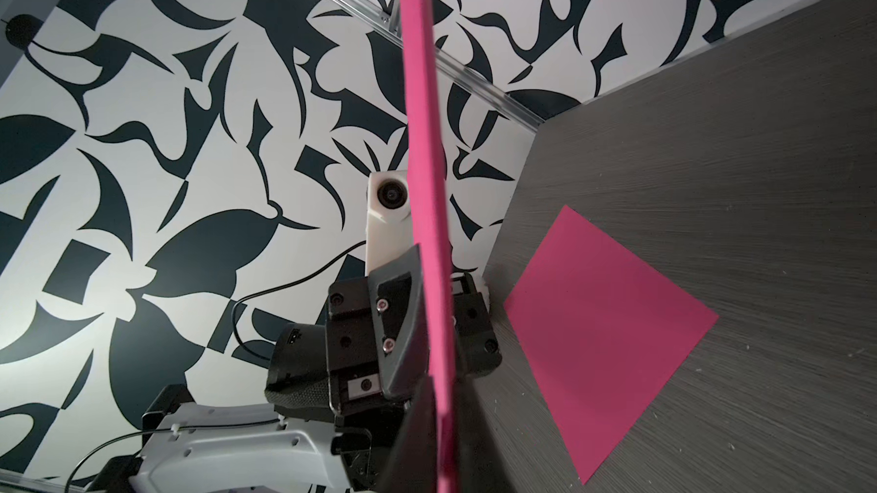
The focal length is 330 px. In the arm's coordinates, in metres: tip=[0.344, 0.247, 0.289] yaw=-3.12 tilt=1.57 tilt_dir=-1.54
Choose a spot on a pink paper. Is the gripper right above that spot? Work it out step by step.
Pink paper: pixel (608, 324)
Going straight down, the gripper lands: below the picture
Gap right in the picture ≈ -0.085 m
Gap up in the picture ≈ 0.229 m
Picture right, in the arm's axes = (cos(yaw), sin(yaw)) = (cos(-3.12), sin(-3.12)) = (-1.000, -0.022)
Picture up, in the arm's axes = (-sin(yaw), cos(yaw)) = (0.022, -1.000)
Move = gap right · picture right + gap up · picture up = -0.085 · (-1.000, -0.022) + 0.229 · (0.022, -1.000) = (0.090, -0.227) m
Target = tip + move = (0.344, 0.247) + (0.090, -0.227) = (0.434, 0.020) m
Length of the move = √(0.090² + (-0.227)²) = 0.244 m
Lined up (within 0.02 m)? 0.244 ≥ 0.02, so no
